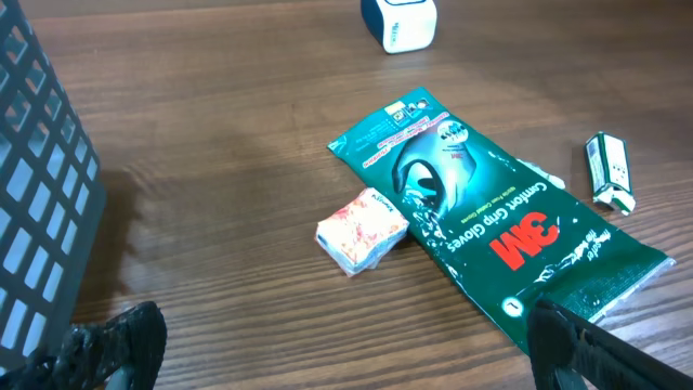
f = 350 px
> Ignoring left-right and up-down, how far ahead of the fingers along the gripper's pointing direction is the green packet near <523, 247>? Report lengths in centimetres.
about 17.3 centimetres
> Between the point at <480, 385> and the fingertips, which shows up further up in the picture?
the fingertips
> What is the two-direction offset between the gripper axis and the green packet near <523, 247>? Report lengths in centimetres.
14.8 centimetres right, then 9.6 centimetres down
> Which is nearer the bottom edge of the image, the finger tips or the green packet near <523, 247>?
the finger tips
